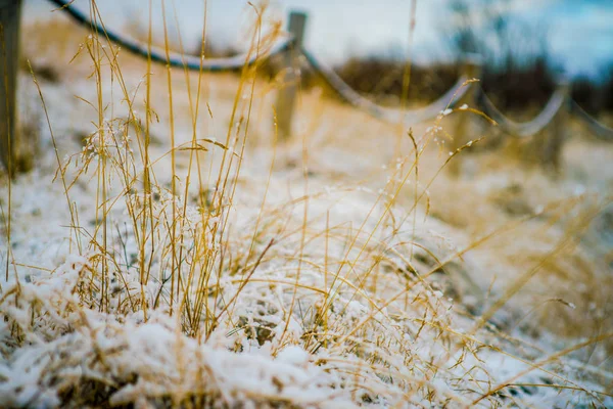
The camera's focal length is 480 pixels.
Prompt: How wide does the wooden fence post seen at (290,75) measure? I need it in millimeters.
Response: I'd estimate 104 millimeters.

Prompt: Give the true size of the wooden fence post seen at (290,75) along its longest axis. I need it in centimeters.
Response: Estimated 90.0 centimeters.

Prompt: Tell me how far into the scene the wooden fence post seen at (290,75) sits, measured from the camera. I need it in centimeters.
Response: Close to 344.6 centimeters.

